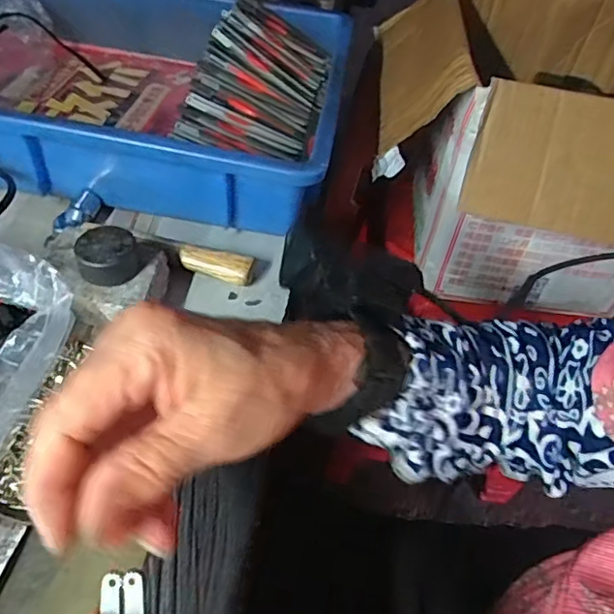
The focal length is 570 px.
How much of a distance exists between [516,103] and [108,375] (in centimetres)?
39.4

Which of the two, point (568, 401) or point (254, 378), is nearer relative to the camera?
point (254, 378)

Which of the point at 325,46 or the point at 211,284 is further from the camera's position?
the point at 325,46

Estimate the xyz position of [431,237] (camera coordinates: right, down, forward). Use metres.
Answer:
(0.124, -0.069, 0.566)

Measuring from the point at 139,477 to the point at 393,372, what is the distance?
0.126 m

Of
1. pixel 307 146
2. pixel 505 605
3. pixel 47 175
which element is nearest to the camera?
pixel 505 605

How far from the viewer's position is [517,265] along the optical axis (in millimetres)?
570

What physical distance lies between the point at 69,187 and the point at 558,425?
0.390 metres

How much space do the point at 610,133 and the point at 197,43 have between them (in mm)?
441

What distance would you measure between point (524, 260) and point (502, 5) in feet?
1.054

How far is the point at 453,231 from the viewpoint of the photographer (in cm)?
55.3

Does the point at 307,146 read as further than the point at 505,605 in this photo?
Yes

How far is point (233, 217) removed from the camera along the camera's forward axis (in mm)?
450

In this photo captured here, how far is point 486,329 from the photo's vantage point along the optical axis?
0.335 m

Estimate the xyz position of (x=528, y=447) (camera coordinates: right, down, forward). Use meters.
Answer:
(0.132, 0.084, 0.338)

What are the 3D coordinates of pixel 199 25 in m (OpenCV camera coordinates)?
(-0.117, -0.306, 0.619)

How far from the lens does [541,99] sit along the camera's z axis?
0.442m

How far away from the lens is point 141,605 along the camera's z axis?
0.587ft

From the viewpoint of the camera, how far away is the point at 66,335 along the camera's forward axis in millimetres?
348

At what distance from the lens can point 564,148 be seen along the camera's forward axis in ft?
1.462

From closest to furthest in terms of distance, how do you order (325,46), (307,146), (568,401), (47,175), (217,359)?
(217,359) < (568,401) < (47,175) < (307,146) < (325,46)

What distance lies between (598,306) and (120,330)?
55.3 centimetres

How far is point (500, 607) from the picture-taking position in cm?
38.9
